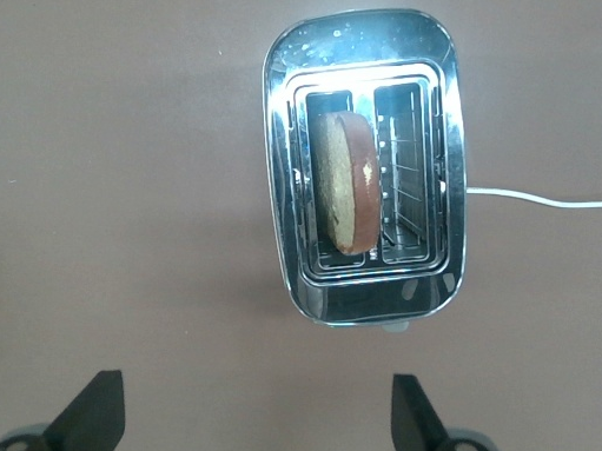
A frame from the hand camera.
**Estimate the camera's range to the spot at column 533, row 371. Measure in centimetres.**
58.9 cm

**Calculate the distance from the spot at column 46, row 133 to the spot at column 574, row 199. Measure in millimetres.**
634 mm

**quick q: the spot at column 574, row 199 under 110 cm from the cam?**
yes

